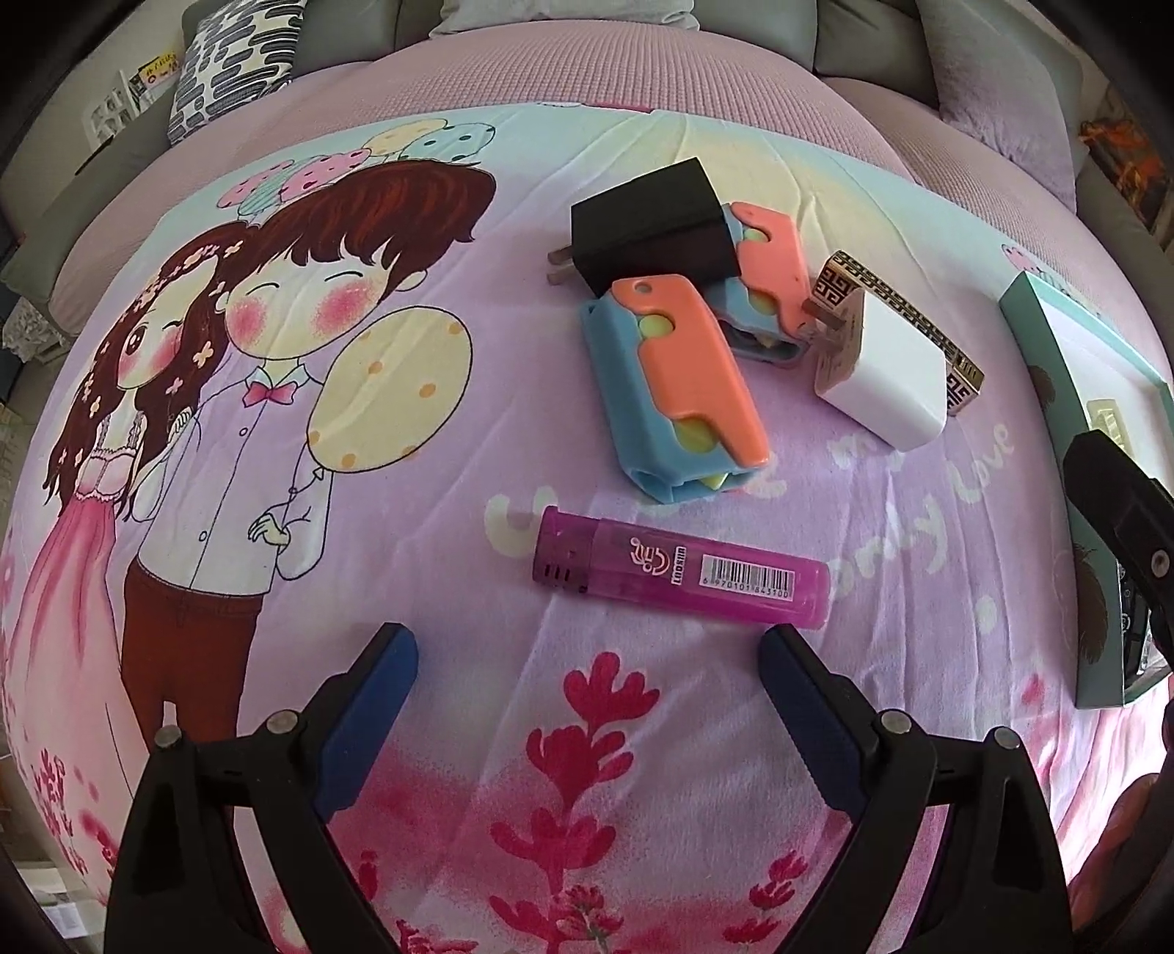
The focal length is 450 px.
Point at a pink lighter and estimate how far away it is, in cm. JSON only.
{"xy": [580, 555], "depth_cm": 11.0}
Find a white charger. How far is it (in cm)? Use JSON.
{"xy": [882, 372], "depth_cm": 10.9}
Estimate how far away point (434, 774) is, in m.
0.098
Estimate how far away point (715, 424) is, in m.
0.113
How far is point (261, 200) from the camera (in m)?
0.182
